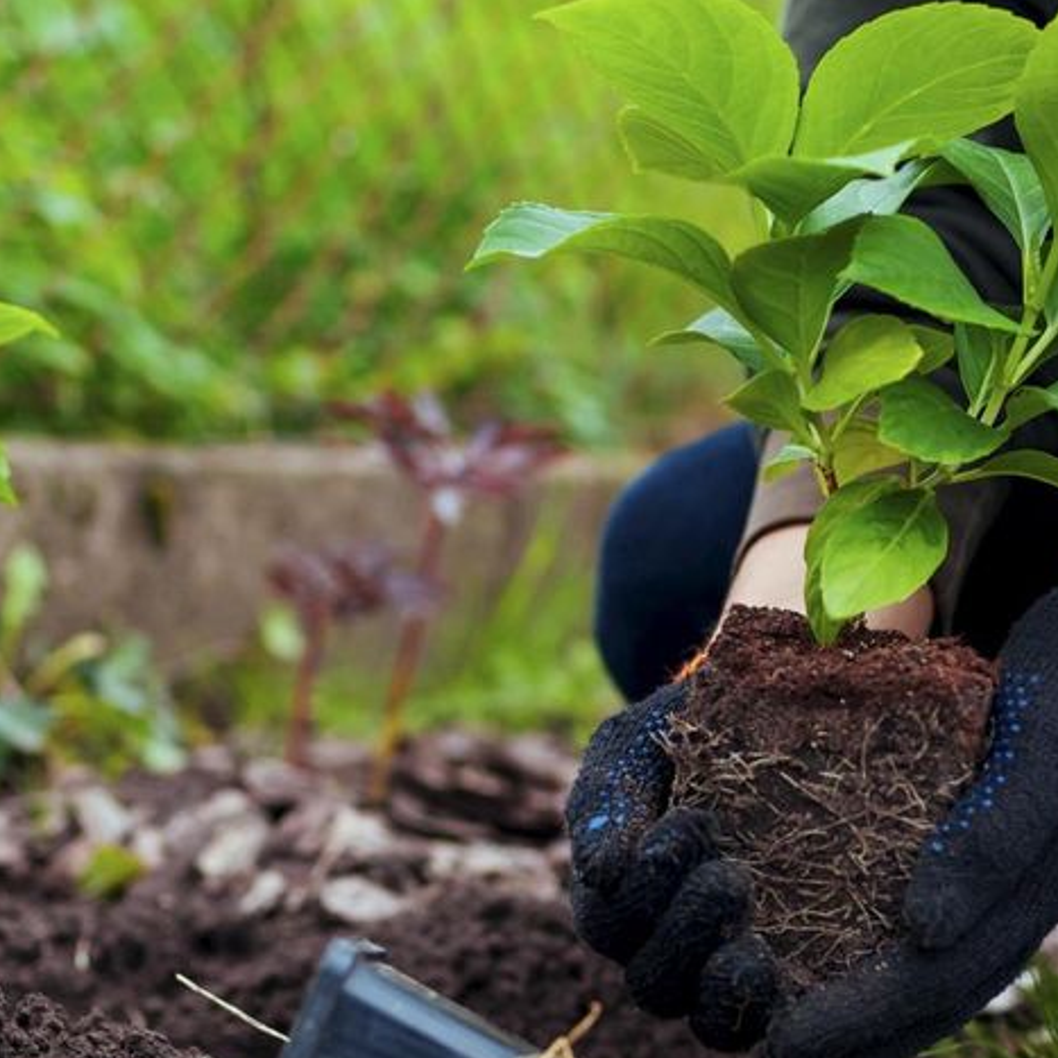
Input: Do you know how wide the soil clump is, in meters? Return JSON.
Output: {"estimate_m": 0.080}
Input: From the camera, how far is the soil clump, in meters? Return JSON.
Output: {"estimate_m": 0.842}
